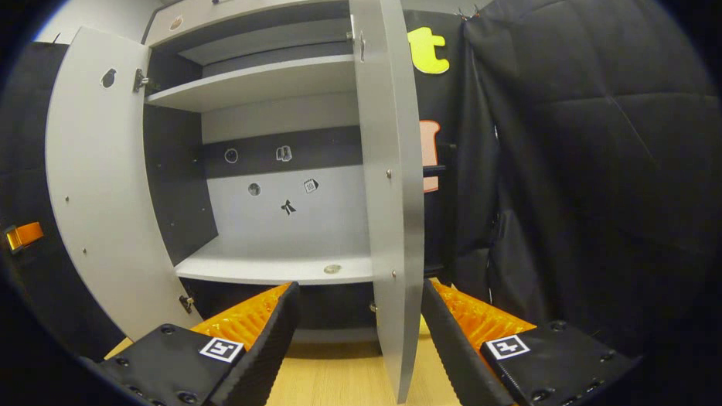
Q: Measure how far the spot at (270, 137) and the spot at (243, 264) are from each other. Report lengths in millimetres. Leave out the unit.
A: 388
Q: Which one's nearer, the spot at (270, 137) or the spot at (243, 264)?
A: spot at (243, 264)
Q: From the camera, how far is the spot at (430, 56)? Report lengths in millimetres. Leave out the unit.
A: 828
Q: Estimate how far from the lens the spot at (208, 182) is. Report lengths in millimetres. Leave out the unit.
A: 658
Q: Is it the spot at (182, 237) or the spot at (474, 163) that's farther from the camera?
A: spot at (474, 163)
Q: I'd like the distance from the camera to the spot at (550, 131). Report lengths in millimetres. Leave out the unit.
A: 579
